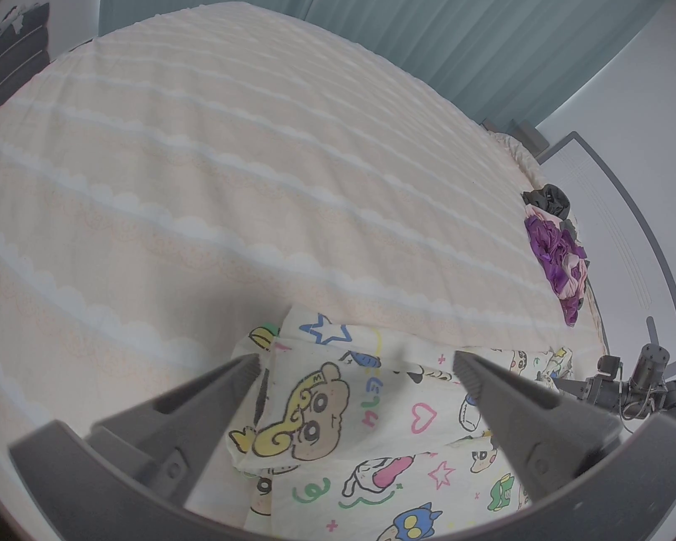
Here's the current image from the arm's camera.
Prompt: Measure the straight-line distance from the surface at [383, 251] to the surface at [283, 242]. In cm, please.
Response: 9.0 cm

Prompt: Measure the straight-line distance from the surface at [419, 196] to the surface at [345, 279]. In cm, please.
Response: 17.3 cm

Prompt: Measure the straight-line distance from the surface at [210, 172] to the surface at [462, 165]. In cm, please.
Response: 49.1 cm

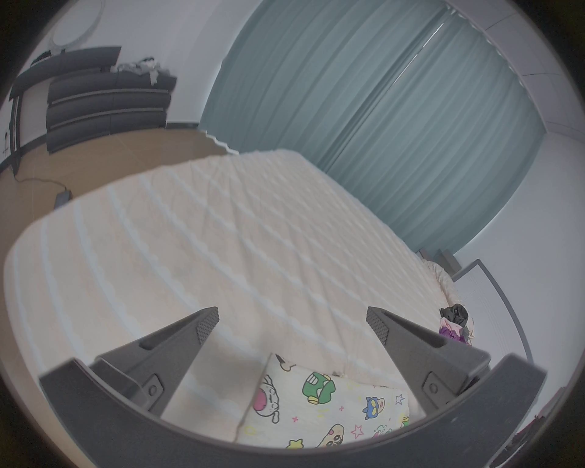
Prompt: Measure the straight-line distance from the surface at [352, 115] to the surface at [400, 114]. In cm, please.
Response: 40.7 cm

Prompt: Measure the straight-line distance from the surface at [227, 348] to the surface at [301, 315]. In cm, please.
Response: 13.4 cm

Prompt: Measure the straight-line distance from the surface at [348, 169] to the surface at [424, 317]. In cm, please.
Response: 123.4 cm

